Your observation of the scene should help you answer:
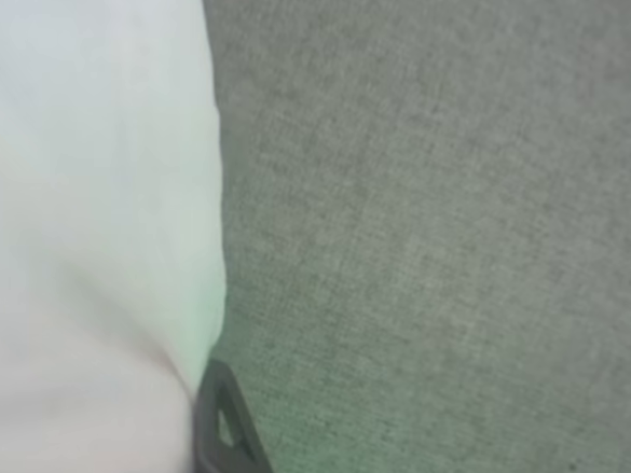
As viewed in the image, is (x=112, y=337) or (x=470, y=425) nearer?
(x=112, y=337)

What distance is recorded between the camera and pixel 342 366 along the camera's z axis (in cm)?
11.8

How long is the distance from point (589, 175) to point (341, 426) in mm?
86

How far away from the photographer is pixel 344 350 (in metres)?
0.119

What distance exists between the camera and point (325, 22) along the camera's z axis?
125 mm

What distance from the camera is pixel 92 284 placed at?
3.46 inches

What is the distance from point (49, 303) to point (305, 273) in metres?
0.055

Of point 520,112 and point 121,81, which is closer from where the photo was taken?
point 121,81

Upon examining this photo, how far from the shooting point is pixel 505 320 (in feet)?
0.439

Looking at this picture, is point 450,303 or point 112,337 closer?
point 112,337

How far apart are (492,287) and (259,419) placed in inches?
2.44

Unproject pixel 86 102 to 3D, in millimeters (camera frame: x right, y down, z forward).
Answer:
(-40, -24, 91)

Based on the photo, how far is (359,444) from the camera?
0.386 feet

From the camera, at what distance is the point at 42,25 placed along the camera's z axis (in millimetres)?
89

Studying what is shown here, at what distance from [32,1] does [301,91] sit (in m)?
0.057

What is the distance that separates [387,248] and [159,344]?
58mm

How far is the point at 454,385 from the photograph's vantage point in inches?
5.01

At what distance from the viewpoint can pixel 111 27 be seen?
0.093 m

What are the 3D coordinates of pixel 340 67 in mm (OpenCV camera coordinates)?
(5, -37, 125)

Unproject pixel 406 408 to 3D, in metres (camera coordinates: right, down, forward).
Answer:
(0.020, 0.038, 0.122)

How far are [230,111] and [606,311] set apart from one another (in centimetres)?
10.2
